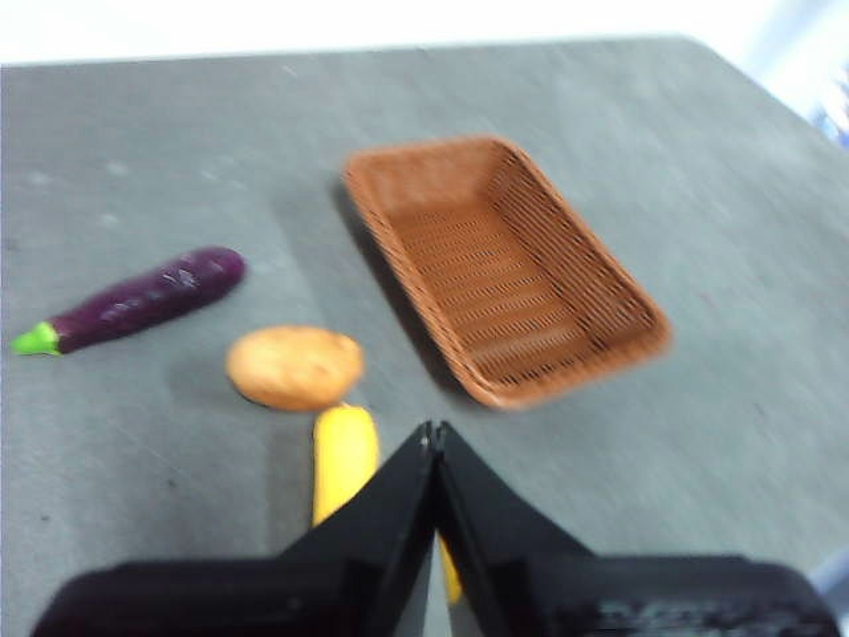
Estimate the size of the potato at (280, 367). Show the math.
Real span ≈ 9.2 cm
Edge pixels: (227, 367), (362, 367)
Span in pixels = 362 − 227 = 135 px
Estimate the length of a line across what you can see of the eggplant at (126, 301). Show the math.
Real span ≈ 3.8 cm
Edge pixels: (119, 283), (139, 331)
Span in pixels = √((139 − 119)² + (331 − 283)²) = 52 px
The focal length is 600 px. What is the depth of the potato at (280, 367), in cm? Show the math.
Distance from the camera = focal length × real span / span in pixels = 600 × 9.2 / 135 = 40.9 cm
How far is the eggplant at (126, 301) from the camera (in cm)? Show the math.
Distance from the camera = focal length × real span / span in pixels = 600 × 3.8 / 52 = 43.8 cm
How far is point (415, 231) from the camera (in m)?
0.599
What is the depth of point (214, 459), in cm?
41.5
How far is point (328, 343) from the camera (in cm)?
42.9
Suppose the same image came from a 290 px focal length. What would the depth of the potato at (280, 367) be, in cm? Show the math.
Distance from the camera = focal length × real span / span in pixels = 290 × 9.2 / 135 = 19.8 cm
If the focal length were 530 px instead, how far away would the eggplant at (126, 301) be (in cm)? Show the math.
Distance from the camera = focal length × real span / span in pixels = 530 × 3.8 / 52 = 38.7 cm
